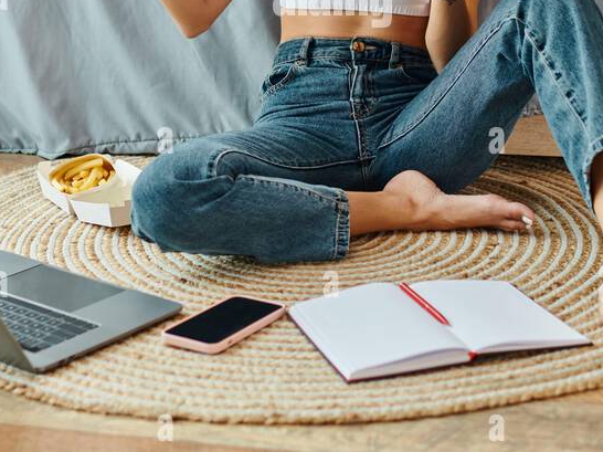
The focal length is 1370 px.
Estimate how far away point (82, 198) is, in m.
2.387
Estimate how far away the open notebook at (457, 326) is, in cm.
179.8
